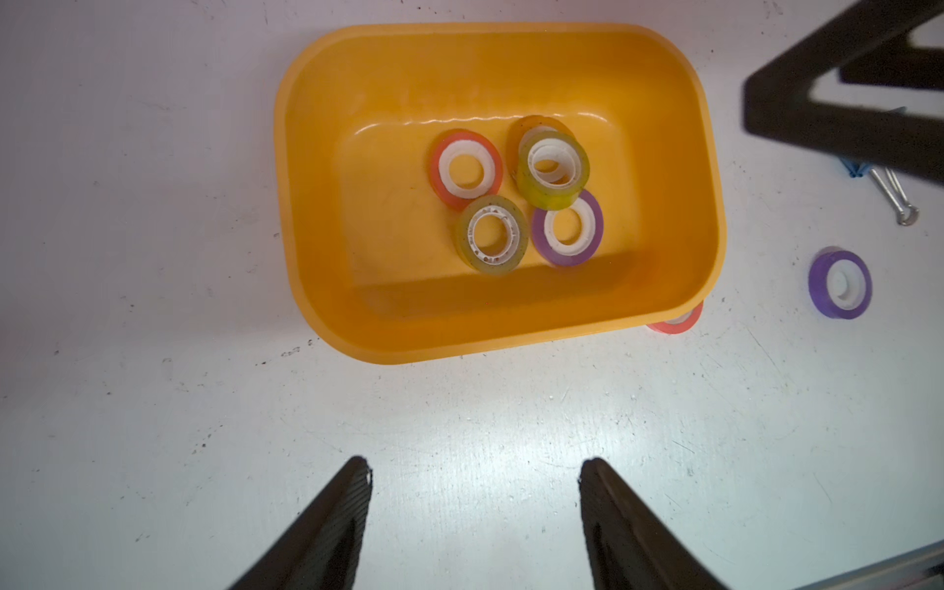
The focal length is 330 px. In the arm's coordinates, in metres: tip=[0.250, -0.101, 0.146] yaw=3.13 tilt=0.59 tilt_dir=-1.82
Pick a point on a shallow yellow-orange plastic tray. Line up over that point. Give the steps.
Shallow yellow-orange plastic tray: at (381, 87)
Going straight down, the gripper lands at: (442, 388)
Gap right in the picture ≈ -0.041 m
Gap up in the picture ≈ 0.183 m
Picture right, in the arm's axes = (cos(yaw), sin(yaw)) = (cos(3.13), sin(3.13)) = (-1.000, 0.012)
Picture up, in the arm's axes = (-sin(yaw), cos(yaw)) = (-0.012, -1.000)
Move = gap right * picture right + gap up * picture up = -0.041 * (-1.000, 0.012) + 0.183 * (-0.012, -1.000) = (0.039, -0.183) m
Target = tip + move = (0.250, -0.101) + (0.039, -0.183) = (0.289, -0.284) m
Length of the move = sqrt(0.039^2 + (-0.183)^2) = 0.187 m
Lined up before the move (within 0.02 m)? 0.187 >= 0.02, so no
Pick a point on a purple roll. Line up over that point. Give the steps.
Purple roll: at (840, 279)
Going straight down, the gripper lands at: (442, 388)
Gap right in the picture ≈ 0.339 m
Gap up in the picture ≈ 0.076 m
Picture right, in the arm's axes = (cos(yaw), sin(yaw)) = (cos(3.13), sin(3.13)) = (-1.000, 0.012)
Picture up, in the arm's axes = (-sin(yaw), cos(yaw)) = (-0.012, -1.000)
Move = gap right * picture right + gap up * picture up = 0.339 * (-1.000, 0.012) + 0.076 * (-0.012, -1.000) = (-0.340, -0.072) m
Target = tip + move = (0.250, -0.101) + (-0.340, -0.072) = (-0.090, -0.173) m
Length of the move = sqrt((-0.340)^2 + (-0.072)^2) = 0.348 m
Lined up before the move (within 0.02 m)? 0.348 >= 0.02, so no
